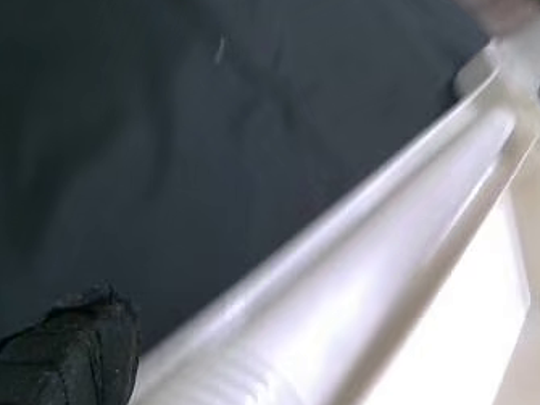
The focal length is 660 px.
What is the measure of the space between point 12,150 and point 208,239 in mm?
69

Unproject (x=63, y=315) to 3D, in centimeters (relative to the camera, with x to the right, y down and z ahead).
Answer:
(-2.8, 1.6, 8.9)

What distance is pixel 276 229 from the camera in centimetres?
25.0

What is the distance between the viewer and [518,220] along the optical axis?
345 millimetres

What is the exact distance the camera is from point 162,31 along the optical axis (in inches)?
11.29

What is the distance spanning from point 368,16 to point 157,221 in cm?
26.0

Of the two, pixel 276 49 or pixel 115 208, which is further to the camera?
pixel 276 49

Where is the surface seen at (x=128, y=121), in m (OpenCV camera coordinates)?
(-0.051, -0.029, 0.241)

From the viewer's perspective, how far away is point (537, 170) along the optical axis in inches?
15.04

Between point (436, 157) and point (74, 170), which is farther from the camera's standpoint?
point (436, 157)

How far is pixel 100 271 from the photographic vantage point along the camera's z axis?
0.195 metres

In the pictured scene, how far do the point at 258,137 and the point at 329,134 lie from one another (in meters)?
0.048

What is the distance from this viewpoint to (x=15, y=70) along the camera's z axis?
0.226 m

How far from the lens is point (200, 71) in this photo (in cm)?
28.5

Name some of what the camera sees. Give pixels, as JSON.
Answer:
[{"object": "loose white leg", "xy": [344, 286]}]

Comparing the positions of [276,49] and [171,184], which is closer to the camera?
[171,184]

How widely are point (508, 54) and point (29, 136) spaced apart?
1.089 feet

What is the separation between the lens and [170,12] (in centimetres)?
29.9
